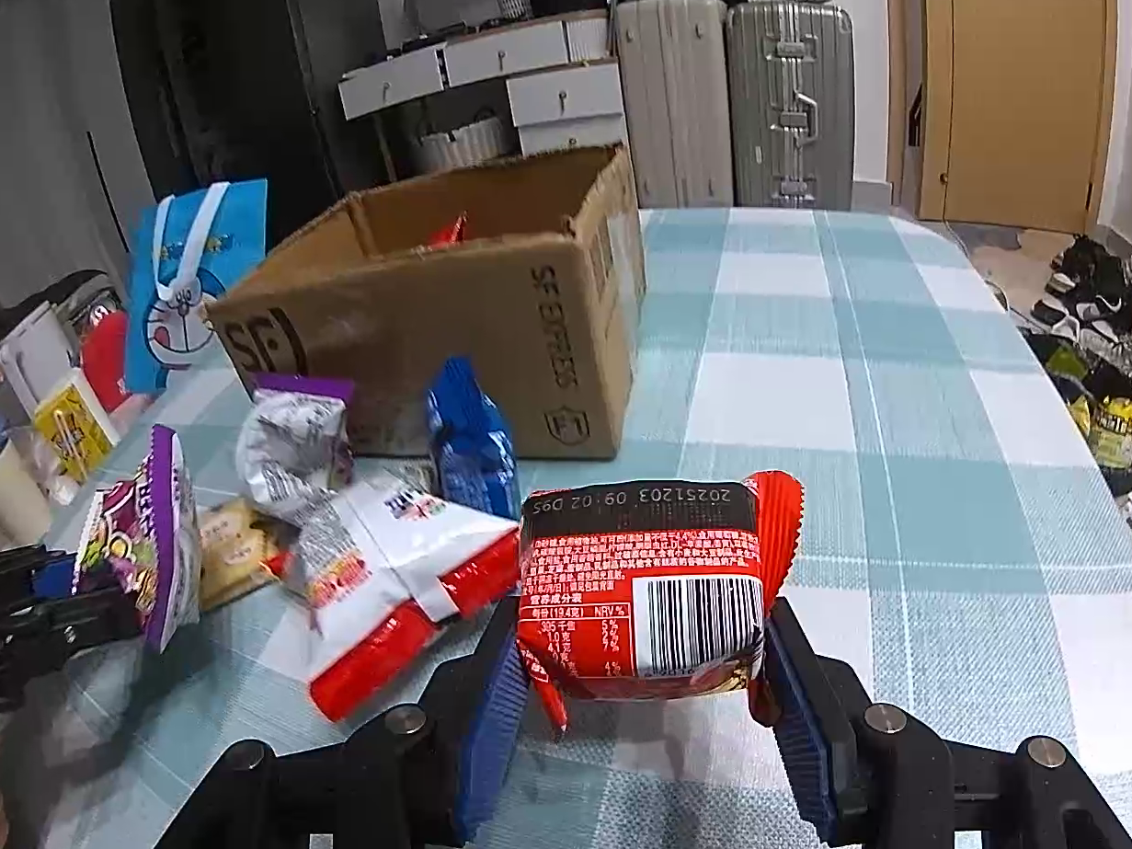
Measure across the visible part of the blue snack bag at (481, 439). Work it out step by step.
Real size ≈ 3.0 cm
Opposite edges: (430, 450), (510, 433)
Size in pixels = sqrt((510 - 430)^2 + (450 - 433)^2) = 82 px
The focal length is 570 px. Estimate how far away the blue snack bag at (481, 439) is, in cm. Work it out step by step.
Distance = focal length * real size / size in pixels = 570 * 3.0 / 82 = 20.9 cm
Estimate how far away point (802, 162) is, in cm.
155.0
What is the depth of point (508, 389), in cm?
24.6
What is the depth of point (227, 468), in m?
0.310
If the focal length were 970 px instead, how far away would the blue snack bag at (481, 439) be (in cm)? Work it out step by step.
Distance = focal length * real size / size in pixels = 970 * 3.0 / 82 = 35.5 cm
